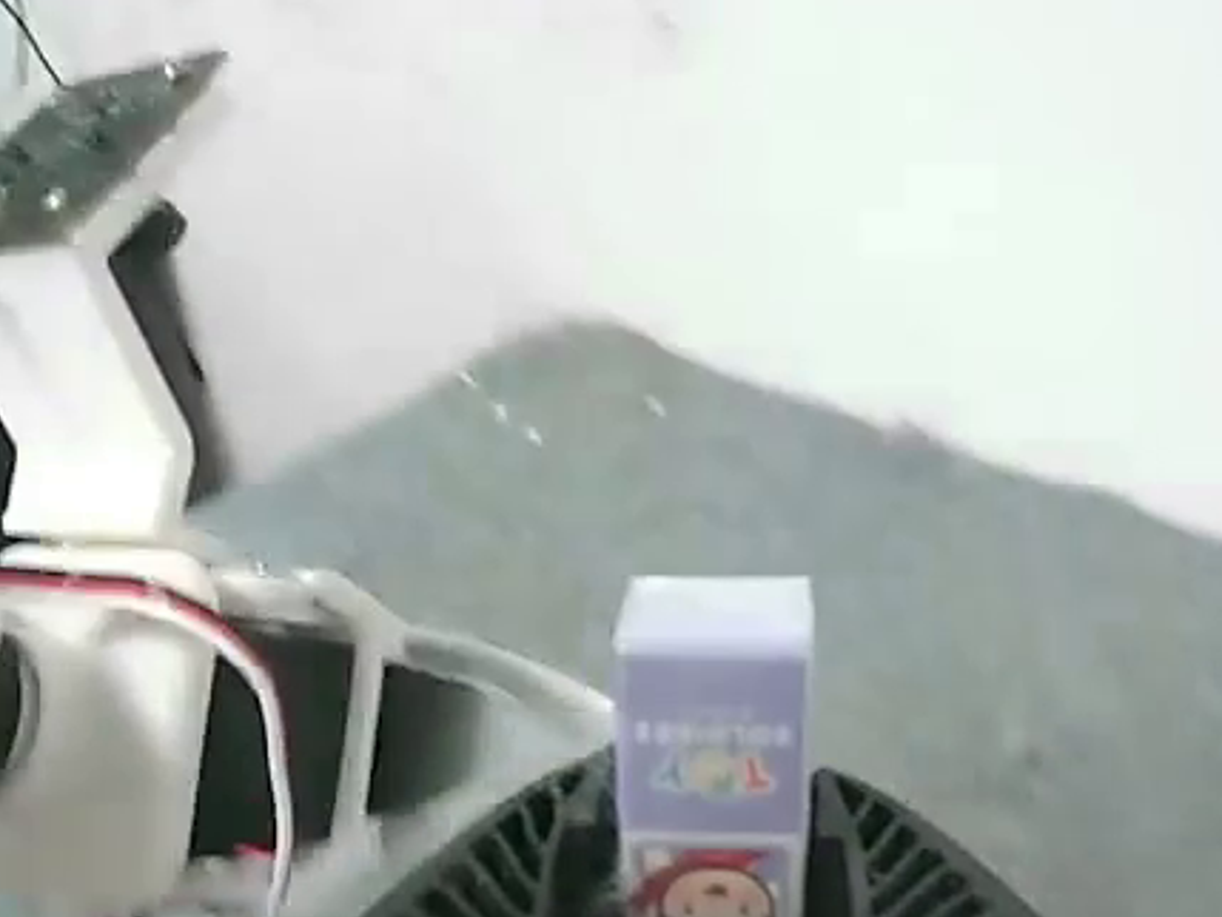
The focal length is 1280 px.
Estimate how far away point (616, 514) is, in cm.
58.5
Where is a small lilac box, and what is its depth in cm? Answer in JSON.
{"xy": [713, 701], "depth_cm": 11.2}
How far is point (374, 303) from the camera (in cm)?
95.3
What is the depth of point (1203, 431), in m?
0.549
